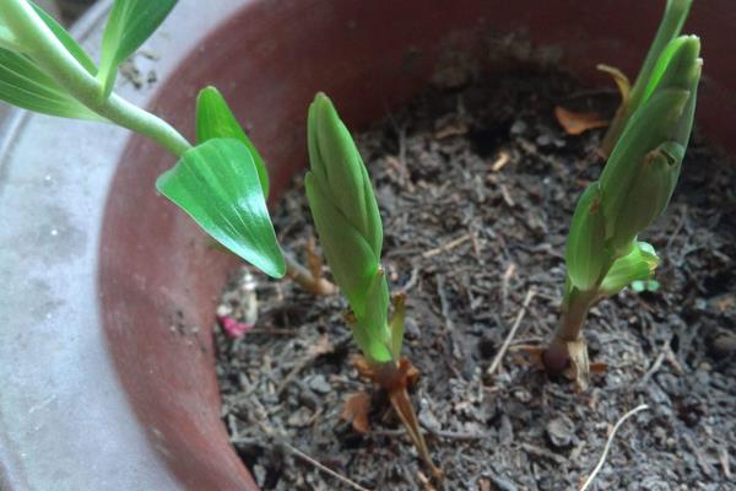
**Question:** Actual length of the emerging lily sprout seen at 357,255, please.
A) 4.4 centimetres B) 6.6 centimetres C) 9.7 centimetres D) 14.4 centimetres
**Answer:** C

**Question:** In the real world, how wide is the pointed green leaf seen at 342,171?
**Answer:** 1.1 centimetres

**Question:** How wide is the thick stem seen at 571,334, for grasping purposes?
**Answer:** 0.8 centimetres

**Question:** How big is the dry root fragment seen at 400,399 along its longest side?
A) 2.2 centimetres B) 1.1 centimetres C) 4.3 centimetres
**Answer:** C

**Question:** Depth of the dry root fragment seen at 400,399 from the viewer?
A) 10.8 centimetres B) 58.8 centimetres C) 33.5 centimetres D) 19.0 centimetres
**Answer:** C

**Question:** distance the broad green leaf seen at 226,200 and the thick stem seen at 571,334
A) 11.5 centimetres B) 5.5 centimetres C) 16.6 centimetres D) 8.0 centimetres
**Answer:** A

